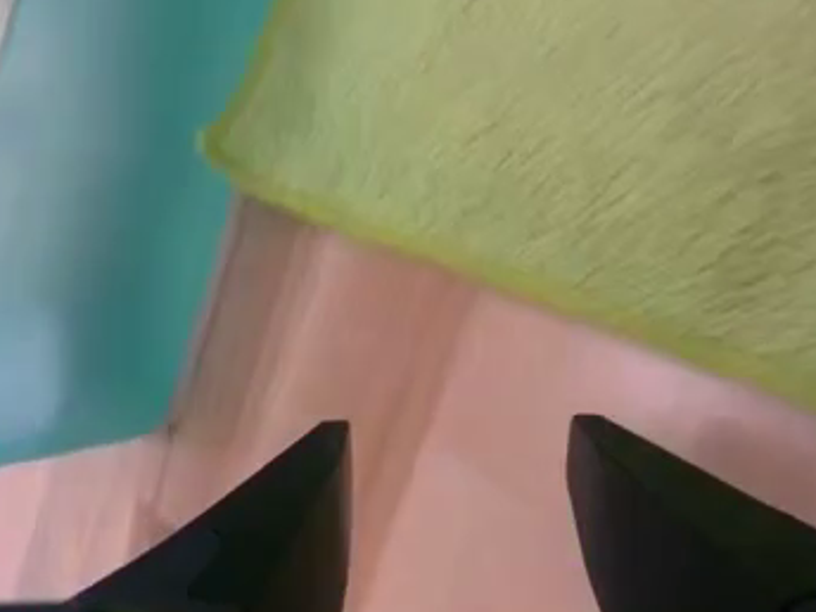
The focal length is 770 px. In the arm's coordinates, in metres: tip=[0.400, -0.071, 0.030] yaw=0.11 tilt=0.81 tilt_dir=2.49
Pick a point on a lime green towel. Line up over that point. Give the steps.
Lime green towel: at (727, 107)
Where the gripper would land: (567, 452)
Offset right in the picture: about 0.032 m
Offset up in the picture: about 0.057 m
Picture right, in the arm's axes = (cos(yaw), sin(yaw)) = (cos(0.11), sin(0.11)) = (0.994, 0.110)
Picture up, in the arm's axes = (-sin(yaw), cos(yaw)) = (-0.110, 0.994)
Move = offset right * picture right + offset up * picture up = 0.032 * (0.994, 0.110) + 0.057 * (-0.110, 0.994) = (0.026, 0.060) m
Goal = tip + move = (0.400, -0.071) + (0.026, 0.060) = (0.426, -0.011) m
Distance to move = sqrt(0.026^2 + 0.060^2) = 0.065 m
Lined up to begin with (within 0.02 m)? 0.065 >= 0.02, so no
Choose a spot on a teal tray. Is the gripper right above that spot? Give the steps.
Teal tray: at (36, 373)
Where the gripper would land: (567, 452)
Offset right in the picture: about -0.111 m
Offset up in the picture: about 0.017 m
Picture right, in the arm's axes = (cos(yaw), sin(yaw)) = (cos(0.11), sin(0.11)) = (0.994, 0.110)
Picture up, in the arm's axes = (-sin(yaw), cos(yaw)) = (-0.110, 0.994)
Move = offset right * picture right + offset up * picture up = -0.111 * (0.994, 0.110) + 0.017 * (-0.110, 0.994) = (-0.112, 0.005) m
Goal = tip + move = (0.400, -0.071) + (-0.112, 0.005) = (0.288, -0.066) m
Distance to move = sqrt((-0.112)^2 + 0.005^2) = 0.112 m
Lined up (within 0.02 m)? 0.112 >= 0.02, so no
